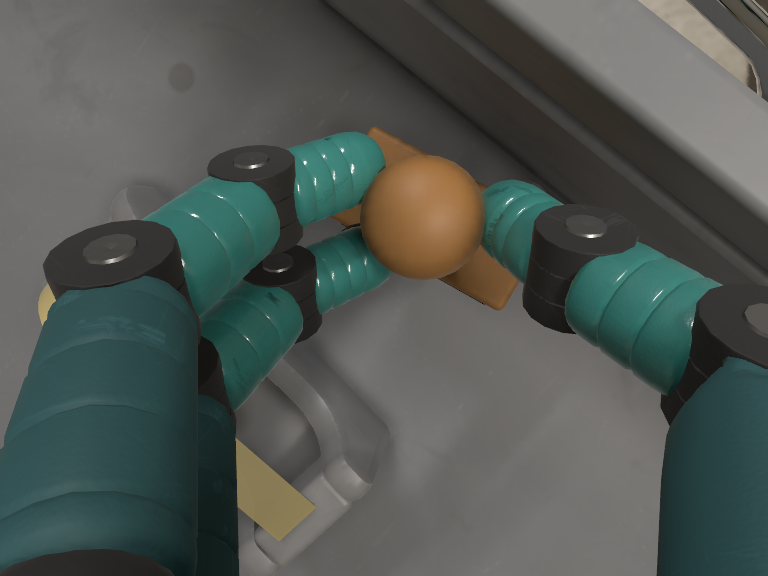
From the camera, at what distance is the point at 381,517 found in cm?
24.6

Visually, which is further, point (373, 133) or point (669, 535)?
point (373, 133)

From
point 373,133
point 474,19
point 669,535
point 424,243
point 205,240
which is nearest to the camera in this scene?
point 669,535

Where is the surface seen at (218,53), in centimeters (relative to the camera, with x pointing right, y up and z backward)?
(-7.0, 9.9, -23.5)

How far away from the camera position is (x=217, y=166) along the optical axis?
0.332ft

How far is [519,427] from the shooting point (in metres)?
0.232

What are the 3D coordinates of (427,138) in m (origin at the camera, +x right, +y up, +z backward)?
(0.018, 0.061, -0.225)

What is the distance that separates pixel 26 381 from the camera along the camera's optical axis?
0.060 metres

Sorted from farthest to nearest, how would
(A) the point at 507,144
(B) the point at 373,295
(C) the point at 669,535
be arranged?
(B) the point at 373,295 > (A) the point at 507,144 > (C) the point at 669,535

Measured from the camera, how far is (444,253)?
108 mm

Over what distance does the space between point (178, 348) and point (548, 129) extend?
11.8 centimetres

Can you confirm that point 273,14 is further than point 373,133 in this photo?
Yes

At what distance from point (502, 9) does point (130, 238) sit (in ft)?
0.281

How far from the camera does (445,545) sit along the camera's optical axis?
0.797 ft

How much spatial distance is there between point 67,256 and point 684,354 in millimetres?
90

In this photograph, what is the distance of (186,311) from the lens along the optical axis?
0.076 m

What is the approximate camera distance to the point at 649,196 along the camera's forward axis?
0.137 m

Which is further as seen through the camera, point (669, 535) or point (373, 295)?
point (373, 295)

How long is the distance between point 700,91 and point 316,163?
76mm

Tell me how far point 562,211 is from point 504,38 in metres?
0.046

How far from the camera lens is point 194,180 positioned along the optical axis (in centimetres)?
24.2

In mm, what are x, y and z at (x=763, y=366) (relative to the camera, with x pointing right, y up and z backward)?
(49, -10, -72)

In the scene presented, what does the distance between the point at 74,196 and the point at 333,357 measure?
0.139m
